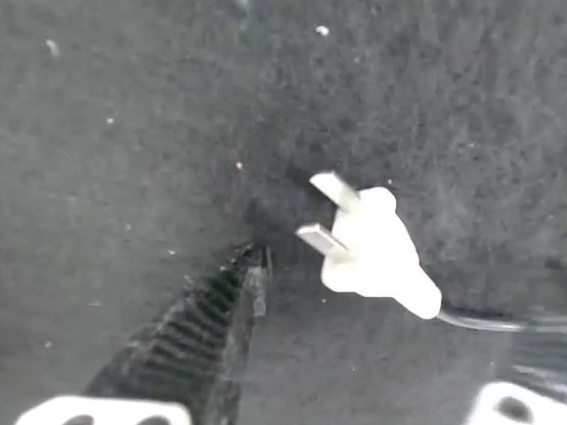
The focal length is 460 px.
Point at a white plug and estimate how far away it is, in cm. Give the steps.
Location: (368, 251)
Edge pixels: (359, 294), (390, 193)
Apparent size = √((390 − 359)² + (294 − 193)²) = 106 px
Physical size ≈ 2.5 cm
Depth = focal length × physical size ÷ apparent size = 460 × 2.5 ÷ 106 = 10.8 cm
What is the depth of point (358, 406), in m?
0.164
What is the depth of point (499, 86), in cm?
10.4
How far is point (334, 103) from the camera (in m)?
0.099
